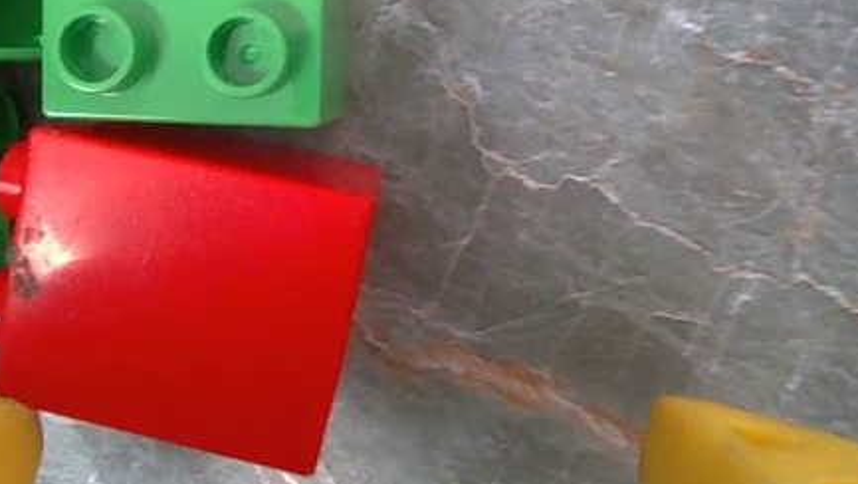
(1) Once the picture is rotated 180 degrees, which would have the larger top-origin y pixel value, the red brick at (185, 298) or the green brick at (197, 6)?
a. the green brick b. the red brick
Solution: a. the green brick
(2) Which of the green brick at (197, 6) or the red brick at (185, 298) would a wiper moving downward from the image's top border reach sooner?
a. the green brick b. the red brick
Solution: a. the green brick
